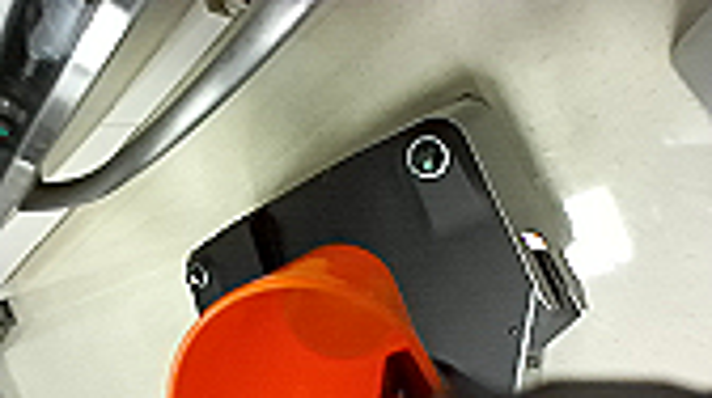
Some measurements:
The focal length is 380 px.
Checking: how far is the surface at (629, 120) from my camera right now (mm)? Roughly is fine. Spell it out. six hundred fourteen millimetres
Can you estimate how far the surface at (629, 120) is from the surface at (400, 251) (mm)? Roughly is fine. Spell it out. four hundred thirty-seven millimetres
farther from camera: the surface at (680, 285) or the surface at (400, 251)? the surface at (680, 285)
Measure the surface at (620, 226) to the surface at (663, 65), straight line. (Unit: mm) Roughly is fine. Spell it out. two hundred fifty-nine millimetres
camera to the surface at (620, 226) distance pls
(Unit: mm) Roughly is fine. Spell it out. six hundred thirty-seven millimetres
Find the real distance, not the image one, between the surface at (620, 323) and the surface at (692, 209). (Unit: mm) Roughly is fine. Spell it out. two hundred eighteen millimetres
How far away does the surface at (692, 209) sit from the point where this was shot (mm)? Roughly is fine. Spell it out. five hundred ninety-three millimetres
